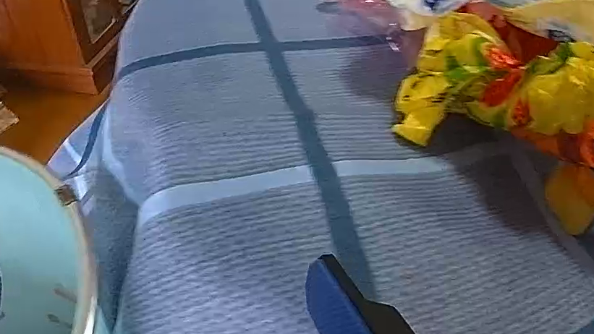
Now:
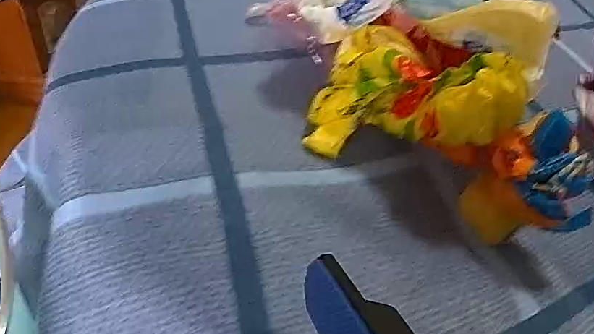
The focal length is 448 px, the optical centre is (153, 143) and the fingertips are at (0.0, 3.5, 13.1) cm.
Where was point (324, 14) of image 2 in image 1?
[409, 0]
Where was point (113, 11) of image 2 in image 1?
out of view
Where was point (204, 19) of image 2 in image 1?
[275, 5]
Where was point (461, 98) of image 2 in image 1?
[553, 87]
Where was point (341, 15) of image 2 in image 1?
[427, 1]
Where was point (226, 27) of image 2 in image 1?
[298, 13]
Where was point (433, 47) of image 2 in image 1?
[514, 35]
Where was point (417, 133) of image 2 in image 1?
[509, 121]
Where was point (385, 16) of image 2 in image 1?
[468, 4]
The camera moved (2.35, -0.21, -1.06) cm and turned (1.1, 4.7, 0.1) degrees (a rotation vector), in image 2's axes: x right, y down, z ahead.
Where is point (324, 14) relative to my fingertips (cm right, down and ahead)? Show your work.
In image 1: (409, 0)
Lens distortion: too large to triangulate
Depth by eye ≈ 20.4 cm
Right of the camera ≈ 8.5 cm
Down from the camera ≈ -6.4 cm
Offset = (right, down, depth) - fingertips = (8.5, -6.4, 20.4) - (0.0, 3.5, 13.1) = (8.5, -9.9, 7.3) cm
If I closed now, would that point be between the fingertips? no
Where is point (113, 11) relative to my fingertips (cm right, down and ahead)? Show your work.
In image 1: out of view, so can't triangulate
Depth by eye ≈ 33.1 cm
Right of the camera ≈ -3.1 cm
Down from the camera ≈ -10.1 cm
Offset = (right, down, depth) - fingertips = (-3.1, -10.1, 33.1) - (0.0, 3.5, 13.1) = (-3.1, -13.6, 20.0) cm
If I closed now, would that point be between the fingertips? no
